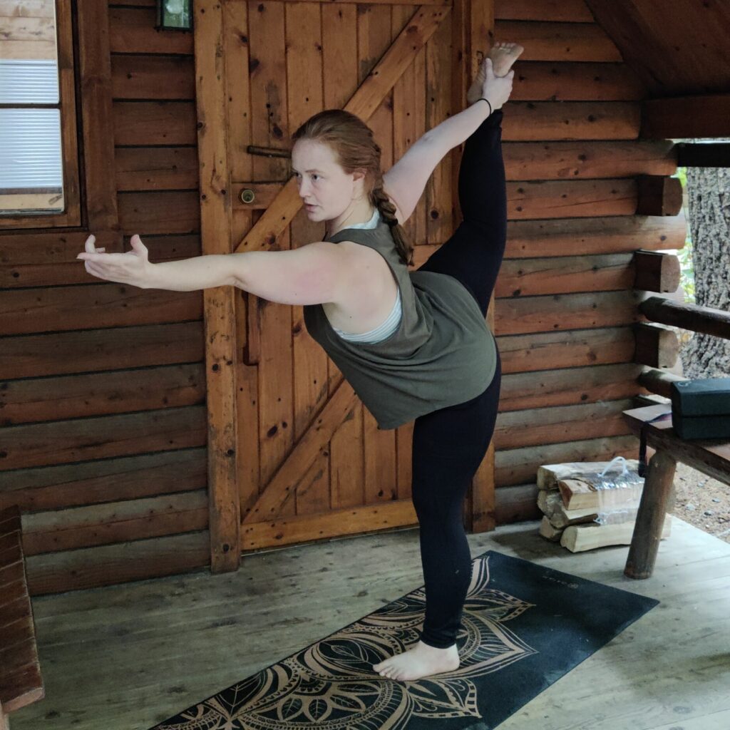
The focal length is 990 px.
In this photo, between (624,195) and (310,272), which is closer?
(310,272)

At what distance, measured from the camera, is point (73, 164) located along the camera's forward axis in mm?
3670

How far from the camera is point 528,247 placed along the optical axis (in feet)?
14.5

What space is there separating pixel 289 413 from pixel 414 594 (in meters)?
0.94

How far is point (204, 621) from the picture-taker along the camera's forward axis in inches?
144

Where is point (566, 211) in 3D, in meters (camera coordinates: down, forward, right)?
(-0.69, 4.46, 0.91)

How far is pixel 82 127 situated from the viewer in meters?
3.64

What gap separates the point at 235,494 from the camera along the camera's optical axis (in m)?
4.07

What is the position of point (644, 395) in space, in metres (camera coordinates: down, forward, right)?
(0.15, 4.75, 1.35)

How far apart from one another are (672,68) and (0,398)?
10.0 feet

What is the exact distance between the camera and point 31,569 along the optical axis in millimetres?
3846

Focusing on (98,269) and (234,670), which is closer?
(98,269)

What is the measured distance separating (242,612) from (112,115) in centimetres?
192

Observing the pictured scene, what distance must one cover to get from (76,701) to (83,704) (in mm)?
34

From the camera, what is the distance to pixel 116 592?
12.9 ft

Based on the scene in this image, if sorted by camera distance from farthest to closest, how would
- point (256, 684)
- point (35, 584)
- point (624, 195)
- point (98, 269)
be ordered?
point (624, 195) → point (35, 584) → point (256, 684) → point (98, 269)

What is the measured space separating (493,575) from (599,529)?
1.81ft

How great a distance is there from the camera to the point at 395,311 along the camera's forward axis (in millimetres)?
2607

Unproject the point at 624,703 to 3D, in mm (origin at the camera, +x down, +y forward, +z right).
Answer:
(1043, 3039, 797)

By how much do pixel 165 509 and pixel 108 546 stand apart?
264 mm

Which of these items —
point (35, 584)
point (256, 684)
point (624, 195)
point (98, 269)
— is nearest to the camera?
point (98, 269)

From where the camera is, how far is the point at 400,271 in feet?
8.64

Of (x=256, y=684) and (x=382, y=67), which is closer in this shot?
(x=256, y=684)
